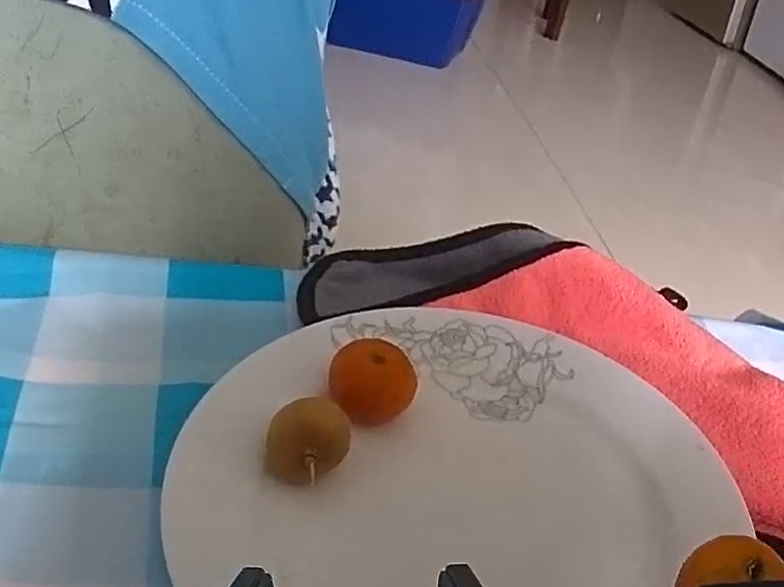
1. If this photo were rotated 180 degrees, would the coral towel at (721, 390) end up left of centre?
A: no B: yes
B
2. If you swept your gaze across the photo from one side edge to the other, which edge, right or left, should you start from to reach the orange at (732, 565) as early as possible?
A: left B: right
B
3. Suppose the brownish fruit at (310, 439) and the orange at (732, 565) were aligned directly in front of the lens, one behind the other. Which would be hidden, the brownish fruit at (310, 439) or the orange at (732, 565)?
A: the brownish fruit B: the orange
A
4. Suppose a sheet of paper hides the photo's left half. Would most of the orange at (732, 565) be hidden?
A: no B: yes
A
